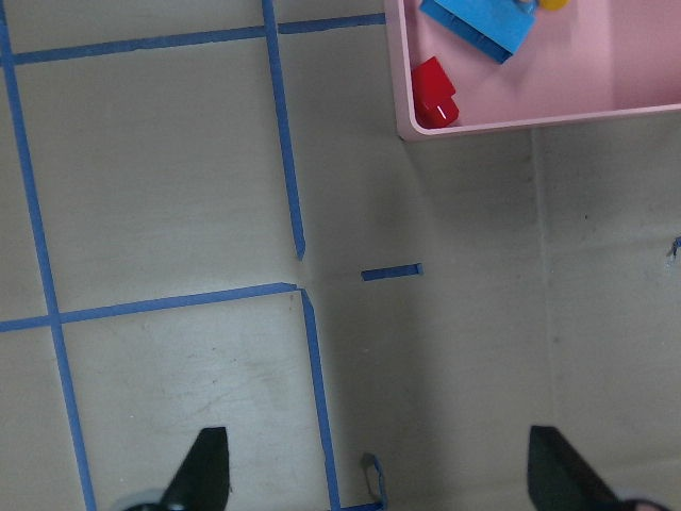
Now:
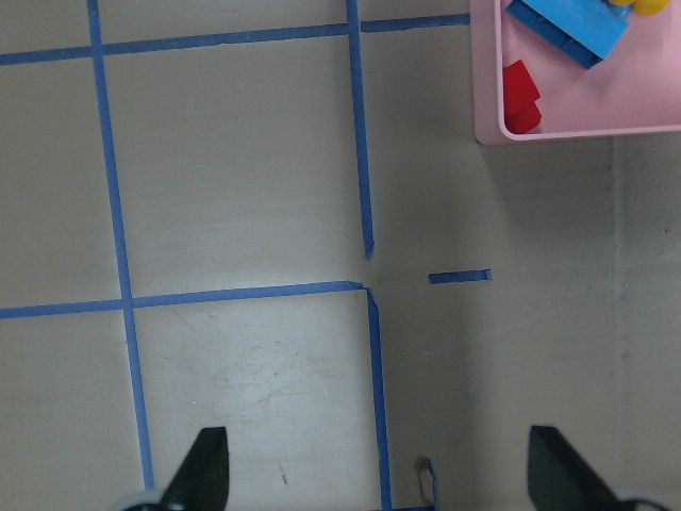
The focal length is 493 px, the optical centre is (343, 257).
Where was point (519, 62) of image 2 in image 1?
[433, 59]
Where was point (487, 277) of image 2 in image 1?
[419, 271]
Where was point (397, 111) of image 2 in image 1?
[320, 111]
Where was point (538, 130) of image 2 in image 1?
[458, 124]
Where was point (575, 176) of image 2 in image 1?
[497, 167]
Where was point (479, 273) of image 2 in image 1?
[410, 267]
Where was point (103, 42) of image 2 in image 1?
[14, 51]
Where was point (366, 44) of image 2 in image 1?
[284, 45]
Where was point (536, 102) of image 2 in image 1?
[453, 97]
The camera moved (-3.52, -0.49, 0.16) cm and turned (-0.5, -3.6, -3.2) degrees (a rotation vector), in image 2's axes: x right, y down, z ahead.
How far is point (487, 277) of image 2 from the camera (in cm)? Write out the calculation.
In image 1: (419, 271)
Lens distortion: small
Without the rotation = (419, 271) rotated by (0.5, 3.6, 3.2) degrees = (450, 272)
Shift in x = 450 - 487 = -37 px
Pixels from centre = 450 - 343 = 107 px
Depth = (focal length * move right - pixels from centre * move ahead) / shift = (493 * (-3.52) - 107 * 0.16) / (-37) = (-1735.36 - 17.12) / (-37) = -1752.48 / (-37) = 47.4 cm
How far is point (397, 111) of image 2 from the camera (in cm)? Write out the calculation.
In image 1: (320, 111)
Lens distortion: small
Without the rotation = (320, 111) rotated by (0.5, 3.6, 3.2) degrees = (359, 106)
Shift in x = 359 - 397 = -38 px
Pixels from centre = 359 - 343 = 16 px
Depth = (focal length * move right - pixels from centre * move ahead) / shift = (493 * (-3.52) - 16 * 0.16) / (-38) = (-1735.36 - 2.56) / (-38) = -1737.92 / (-38) = 45.7 cm
